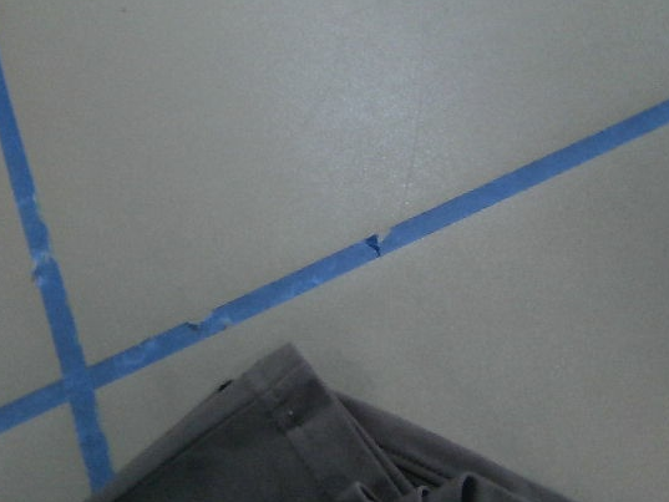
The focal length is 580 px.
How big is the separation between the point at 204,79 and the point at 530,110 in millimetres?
154

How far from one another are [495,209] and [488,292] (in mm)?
37

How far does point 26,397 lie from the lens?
22.4cm

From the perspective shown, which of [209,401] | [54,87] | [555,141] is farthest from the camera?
[54,87]

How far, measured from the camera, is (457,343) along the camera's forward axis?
8.43 inches

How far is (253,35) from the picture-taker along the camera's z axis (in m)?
0.29

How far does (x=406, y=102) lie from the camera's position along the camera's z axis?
0.27m

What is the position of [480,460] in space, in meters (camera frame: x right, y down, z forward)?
(0.050, 0.072, 0.195)

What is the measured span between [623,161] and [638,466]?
12.2 cm

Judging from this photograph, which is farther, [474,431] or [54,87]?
[54,87]

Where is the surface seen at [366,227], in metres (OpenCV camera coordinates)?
(0.013, -0.010, 0.240)

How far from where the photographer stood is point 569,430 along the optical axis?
0.20 m

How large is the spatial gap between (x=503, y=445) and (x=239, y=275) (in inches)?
4.72

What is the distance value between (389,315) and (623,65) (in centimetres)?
16.0

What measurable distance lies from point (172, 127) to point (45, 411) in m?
0.14

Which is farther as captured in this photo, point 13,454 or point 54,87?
point 54,87

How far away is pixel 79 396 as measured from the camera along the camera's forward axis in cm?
22.2

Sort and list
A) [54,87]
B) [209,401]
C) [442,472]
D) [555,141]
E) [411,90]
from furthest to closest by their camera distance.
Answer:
[54,87], [411,90], [555,141], [209,401], [442,472]

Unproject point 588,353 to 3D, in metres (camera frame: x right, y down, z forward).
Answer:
(0.093, 0.037, 0.207)

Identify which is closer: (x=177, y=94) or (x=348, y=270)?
(x=348, y=270)

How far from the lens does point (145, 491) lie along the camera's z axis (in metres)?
0.20

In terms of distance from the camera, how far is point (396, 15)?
289 mm

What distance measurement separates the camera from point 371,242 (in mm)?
235
